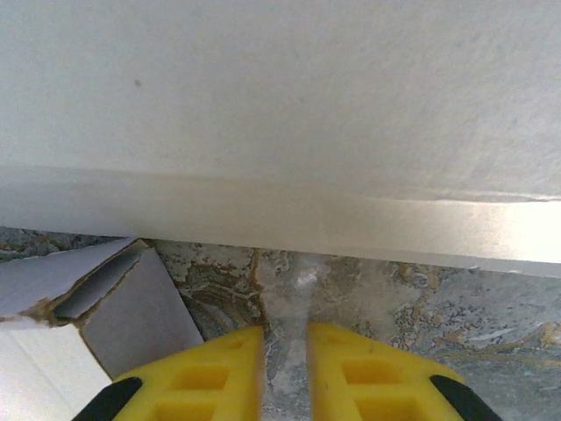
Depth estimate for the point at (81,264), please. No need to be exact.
77 millimeters from the camera.

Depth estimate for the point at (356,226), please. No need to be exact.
75 millimeters from the camera.

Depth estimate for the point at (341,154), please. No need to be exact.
67 millimeters from the camera.

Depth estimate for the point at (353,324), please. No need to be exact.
91 millimeters from the camera.

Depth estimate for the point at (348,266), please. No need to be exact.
82 millimeters from the camera.

